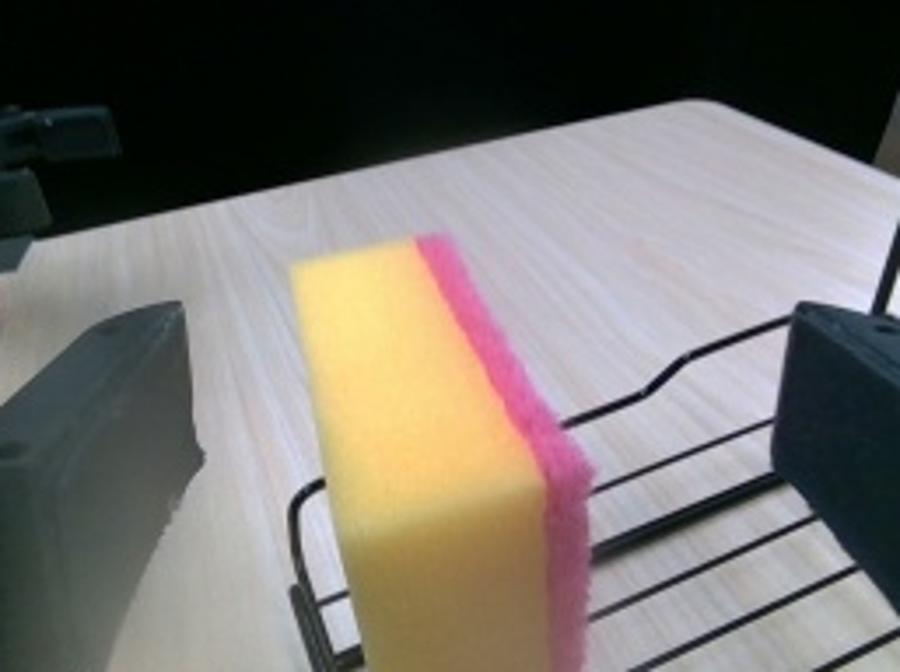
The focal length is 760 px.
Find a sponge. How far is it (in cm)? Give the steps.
Pixel: (446, 484)
Edges: (329, 505), (588, 460)
Span in the image = sqrt((588 - 329)**2 + (505 - 460)**2) = 263 px
Actual span ~ 3.1 cm
Distance = focal length * actual span / span in the image = 760 * 3.1 / 263 = 9.0 cm
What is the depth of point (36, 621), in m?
0.07
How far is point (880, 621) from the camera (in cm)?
21.8
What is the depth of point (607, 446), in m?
0.29
